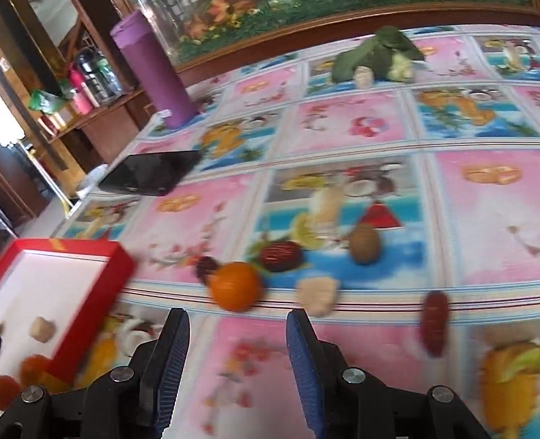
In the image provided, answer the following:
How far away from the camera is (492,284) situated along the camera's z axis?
13.4 cm

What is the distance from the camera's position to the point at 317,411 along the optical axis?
2.73 inches

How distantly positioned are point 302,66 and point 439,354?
0.470 metres

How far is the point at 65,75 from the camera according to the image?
1.615 m

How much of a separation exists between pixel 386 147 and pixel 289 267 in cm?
14.3

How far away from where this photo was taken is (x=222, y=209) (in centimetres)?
26.8

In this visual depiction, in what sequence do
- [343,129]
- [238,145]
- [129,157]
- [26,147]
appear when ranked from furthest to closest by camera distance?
[26,147]
[129,157]
[238,145]
[343,129]

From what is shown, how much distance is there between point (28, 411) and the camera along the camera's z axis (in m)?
0.046

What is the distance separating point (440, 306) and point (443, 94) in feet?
0.906

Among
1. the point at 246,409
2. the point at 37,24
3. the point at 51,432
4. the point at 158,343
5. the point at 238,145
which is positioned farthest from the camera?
the point at 37,24

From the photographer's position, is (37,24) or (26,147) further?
(26,147)

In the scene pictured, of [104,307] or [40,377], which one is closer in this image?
[40,377]

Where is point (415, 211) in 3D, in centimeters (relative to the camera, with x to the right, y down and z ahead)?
(9.9, -0.6, 19.1)

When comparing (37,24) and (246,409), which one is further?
(37,24)

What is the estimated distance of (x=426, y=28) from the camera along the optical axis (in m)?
0.391

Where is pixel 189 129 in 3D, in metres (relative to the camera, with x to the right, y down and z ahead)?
(-0.126, -0.146, 0.465)

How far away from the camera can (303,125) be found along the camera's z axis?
1.091ft

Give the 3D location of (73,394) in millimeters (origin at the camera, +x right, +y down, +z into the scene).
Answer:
(-51, 47, 60)

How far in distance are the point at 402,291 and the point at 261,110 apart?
331 mm

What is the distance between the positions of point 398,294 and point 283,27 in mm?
1253

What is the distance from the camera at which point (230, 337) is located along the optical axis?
0.555ft

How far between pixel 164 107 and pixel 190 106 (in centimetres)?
4.5

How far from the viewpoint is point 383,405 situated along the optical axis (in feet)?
0.211
